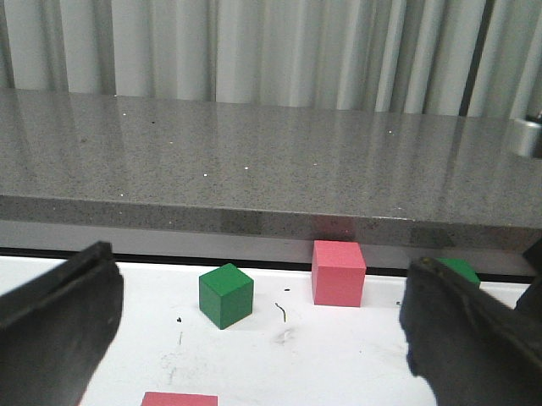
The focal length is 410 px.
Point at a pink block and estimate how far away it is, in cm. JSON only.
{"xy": [340, 268], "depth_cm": 51.0}
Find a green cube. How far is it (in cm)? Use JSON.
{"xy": [226, 289], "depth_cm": 47.6}
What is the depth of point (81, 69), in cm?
112.3
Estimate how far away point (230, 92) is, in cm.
114.1
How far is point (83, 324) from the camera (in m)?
0.085
